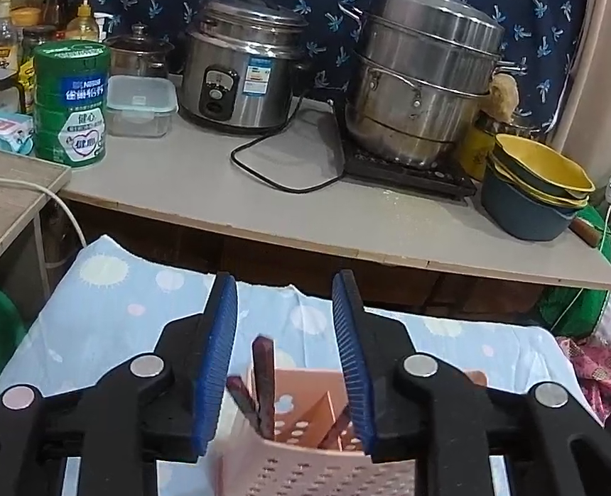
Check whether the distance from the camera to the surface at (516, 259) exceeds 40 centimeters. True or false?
true
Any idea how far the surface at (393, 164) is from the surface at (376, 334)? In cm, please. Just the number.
75.3
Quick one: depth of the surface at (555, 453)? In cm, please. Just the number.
5.9
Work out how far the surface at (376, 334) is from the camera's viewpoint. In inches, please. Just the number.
3.8
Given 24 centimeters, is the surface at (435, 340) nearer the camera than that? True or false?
false
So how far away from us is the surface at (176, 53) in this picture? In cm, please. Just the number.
102.1
